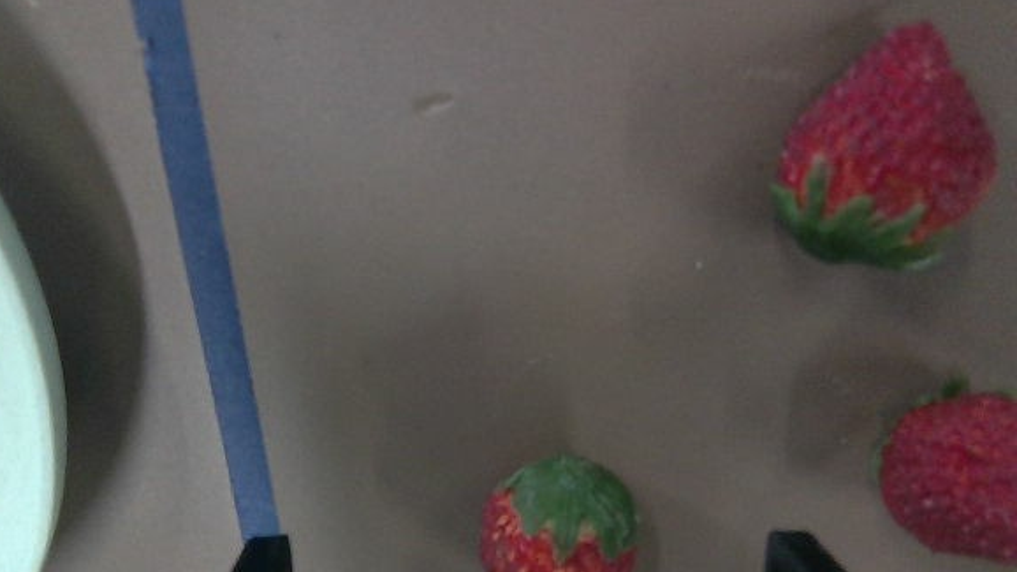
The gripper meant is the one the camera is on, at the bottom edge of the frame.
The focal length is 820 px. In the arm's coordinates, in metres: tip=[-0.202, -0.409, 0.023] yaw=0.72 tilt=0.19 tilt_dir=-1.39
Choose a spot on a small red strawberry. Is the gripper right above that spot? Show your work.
Small red strawberry: pixel (889, 159)
Where the gripper would land: (527, 558)
Error right in the picture ≈ 0.054 m
Error up in the picture ≈ 0.077 m
Picture right, in the arm's axes = (cos(yaw), sin(yaw)) = (cos(0.72), sin(0.72)) = (0.752, 0.659)
Picture up, in the arm's axes = (-sin(yaw), cos(yaw)) = (-0.659, 0.752)
Move = error right · picture right + error up · picture up = 0.054 · (0.752, 0.659) + 0.077 · (-0.659, 0.752) = (-0.010, 0.093) m
New position = tip + move = (-0.202, -0.409) + (-0.010, 0.093) = (-0.212, -0.316) m
Length of the move = √((-0.010)² + 0.093²) = 0.094 m
Lined up (within 0.02 m)? 0.094 ≥ 0.02, so no
